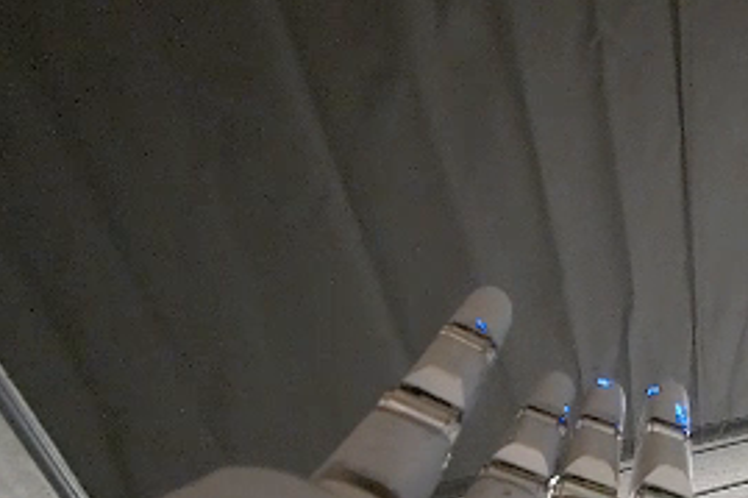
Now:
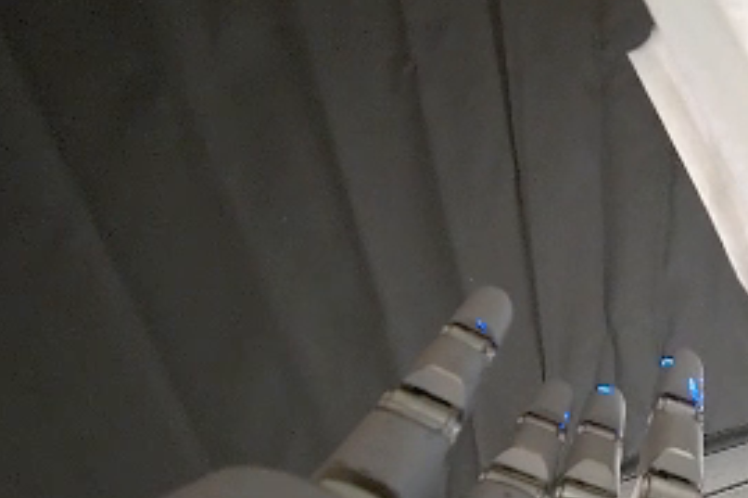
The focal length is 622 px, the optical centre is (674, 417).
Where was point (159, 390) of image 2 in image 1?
[385, 331]
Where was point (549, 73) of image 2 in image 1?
[718, 40]
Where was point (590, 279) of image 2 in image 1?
[744, 239]
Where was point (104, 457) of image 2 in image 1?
[342, 385]
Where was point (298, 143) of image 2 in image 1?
[501, 116]
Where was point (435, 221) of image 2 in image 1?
[608, 184]
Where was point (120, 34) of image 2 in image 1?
[371, 28]
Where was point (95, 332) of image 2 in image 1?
[342, 281]
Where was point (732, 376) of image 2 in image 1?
out of view
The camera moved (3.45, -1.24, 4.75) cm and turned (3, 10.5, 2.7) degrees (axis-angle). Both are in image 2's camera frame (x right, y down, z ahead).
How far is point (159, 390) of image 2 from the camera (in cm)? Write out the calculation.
Same point in image 1: (385, 331)
Lens distortion: small
Without the rotation = (385, 331) rotated by (-3, -10.5, -2.7) degrees = (230, 374)
Disparity in x = 230 − 159 = 71 px
Pixels from centre = 230 − 674 = -444 px
Depth = (focal length × move right − pixels from centre × move ahead) / disparity = (622 × 3.45 − (-444) × 4.75) / 71 = (2145.9 − (-2109)) / 71 = 4254.9 / 71 = 59.9 cm
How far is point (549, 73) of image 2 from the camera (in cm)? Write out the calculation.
Same point in image 1: (718, 40)
Lens distortion: small, but non-square pixels can throw off triangulation
Depth ≈ 64.6 cm
